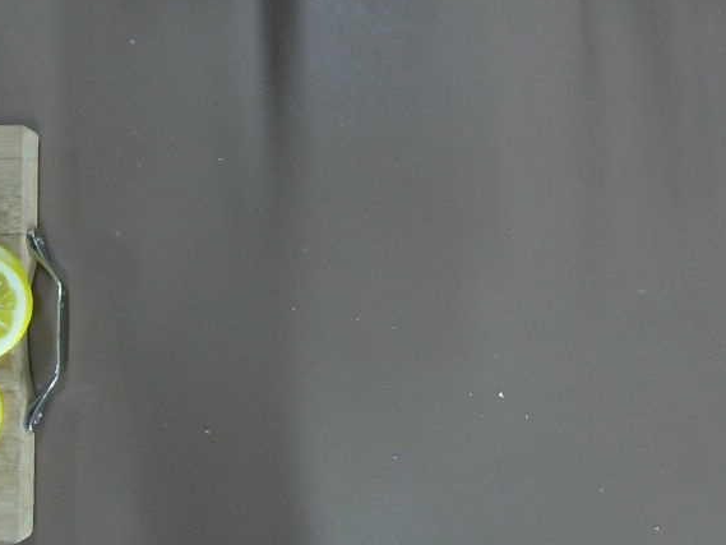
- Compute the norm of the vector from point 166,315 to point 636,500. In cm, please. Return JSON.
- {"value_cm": 30.2}
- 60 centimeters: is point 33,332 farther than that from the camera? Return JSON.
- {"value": false}
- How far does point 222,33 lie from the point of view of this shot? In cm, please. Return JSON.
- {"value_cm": 36.7}
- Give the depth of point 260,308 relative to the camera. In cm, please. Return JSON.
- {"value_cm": 35.5}
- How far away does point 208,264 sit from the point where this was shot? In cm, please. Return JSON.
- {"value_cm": 35.6}
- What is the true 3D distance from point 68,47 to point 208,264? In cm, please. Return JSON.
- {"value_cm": 16.0}
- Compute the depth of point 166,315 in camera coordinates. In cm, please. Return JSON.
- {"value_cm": 35.3}
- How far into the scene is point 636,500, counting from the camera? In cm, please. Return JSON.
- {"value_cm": 34.9}
